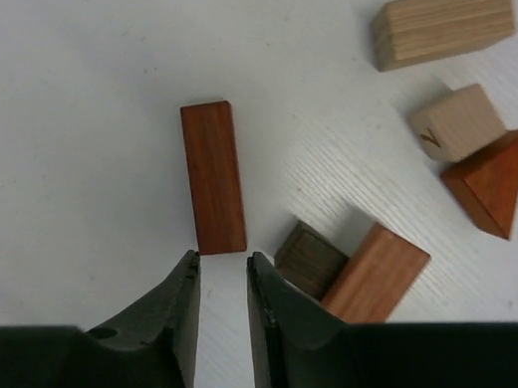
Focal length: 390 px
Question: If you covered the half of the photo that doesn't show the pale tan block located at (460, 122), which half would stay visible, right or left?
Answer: right

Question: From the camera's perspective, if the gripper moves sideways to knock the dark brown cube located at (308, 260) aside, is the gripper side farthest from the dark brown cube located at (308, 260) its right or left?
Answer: left

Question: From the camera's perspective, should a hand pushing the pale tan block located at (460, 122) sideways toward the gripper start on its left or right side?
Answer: right

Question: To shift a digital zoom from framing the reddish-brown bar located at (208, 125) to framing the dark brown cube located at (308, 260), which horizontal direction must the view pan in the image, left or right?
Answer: right

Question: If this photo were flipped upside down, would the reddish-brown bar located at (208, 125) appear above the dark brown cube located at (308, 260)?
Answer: no

